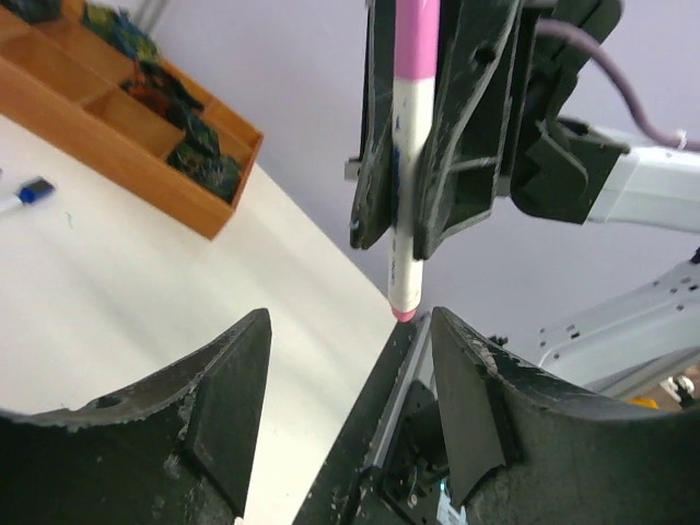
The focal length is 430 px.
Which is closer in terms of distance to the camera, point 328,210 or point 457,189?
point 457,189

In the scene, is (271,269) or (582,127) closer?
(582,127)

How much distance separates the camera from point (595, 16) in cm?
23.3

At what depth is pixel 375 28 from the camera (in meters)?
0.17

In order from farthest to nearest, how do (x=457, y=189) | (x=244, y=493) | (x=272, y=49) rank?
(x=272, y=49)
(x=457, y=189)
(x=244, y=493)

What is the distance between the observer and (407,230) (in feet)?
0.49

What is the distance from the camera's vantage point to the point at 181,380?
86 mm

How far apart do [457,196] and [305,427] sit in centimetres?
29.2

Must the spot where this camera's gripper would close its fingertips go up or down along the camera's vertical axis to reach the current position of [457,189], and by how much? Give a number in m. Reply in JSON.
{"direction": "up", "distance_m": 0.050}

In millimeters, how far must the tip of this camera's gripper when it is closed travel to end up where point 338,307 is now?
430

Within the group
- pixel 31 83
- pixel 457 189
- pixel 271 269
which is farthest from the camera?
pixel 271 269

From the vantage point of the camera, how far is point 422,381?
58.4cm

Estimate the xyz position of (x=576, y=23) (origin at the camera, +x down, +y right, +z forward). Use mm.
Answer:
(-131, 121, 231)

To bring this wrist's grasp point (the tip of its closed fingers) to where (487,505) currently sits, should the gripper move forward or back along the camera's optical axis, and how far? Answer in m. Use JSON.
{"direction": "back", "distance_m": 0.062}

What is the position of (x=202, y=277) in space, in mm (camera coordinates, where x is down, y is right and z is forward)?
(16, -156, 432)

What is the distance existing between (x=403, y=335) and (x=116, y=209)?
430 millimetres

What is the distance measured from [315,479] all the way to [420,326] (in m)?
0.39

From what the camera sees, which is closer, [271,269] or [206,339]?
[206,339]

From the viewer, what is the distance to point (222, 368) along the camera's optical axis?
0.09 m

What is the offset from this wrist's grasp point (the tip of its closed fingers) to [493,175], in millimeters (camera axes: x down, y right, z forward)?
(-56, 61, 31)

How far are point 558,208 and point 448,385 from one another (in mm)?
193

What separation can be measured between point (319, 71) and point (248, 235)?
12.90 inches

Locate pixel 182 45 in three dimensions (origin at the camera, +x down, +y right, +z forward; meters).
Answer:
(-0.385, -0.310, 0.752)

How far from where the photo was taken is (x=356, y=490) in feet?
1.30

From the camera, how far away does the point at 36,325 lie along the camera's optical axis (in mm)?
286

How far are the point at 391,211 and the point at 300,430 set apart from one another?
11.73 inches

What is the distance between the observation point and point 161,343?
0.34 metres
